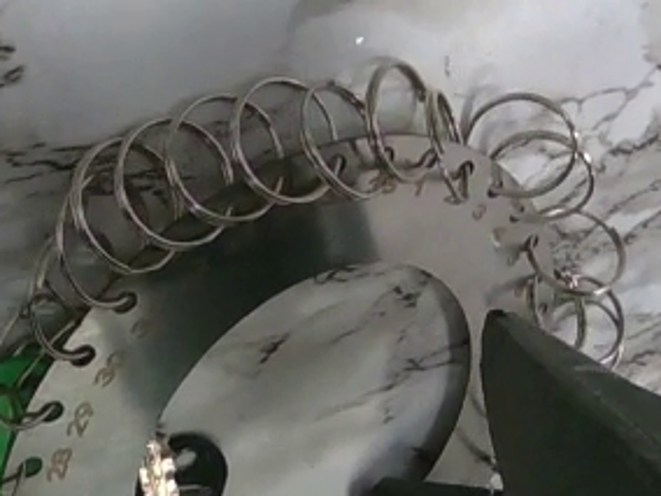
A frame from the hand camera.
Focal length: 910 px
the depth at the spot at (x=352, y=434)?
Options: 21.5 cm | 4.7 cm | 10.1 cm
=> 21.5 cm
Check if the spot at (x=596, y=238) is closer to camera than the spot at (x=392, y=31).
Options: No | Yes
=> No
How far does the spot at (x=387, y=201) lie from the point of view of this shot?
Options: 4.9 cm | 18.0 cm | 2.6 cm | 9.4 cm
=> 18.0 cm
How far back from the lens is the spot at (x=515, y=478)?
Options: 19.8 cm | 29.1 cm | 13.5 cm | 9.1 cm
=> 13.5 cm
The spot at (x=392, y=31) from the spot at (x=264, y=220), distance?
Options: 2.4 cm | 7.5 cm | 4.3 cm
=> 4.3 cm
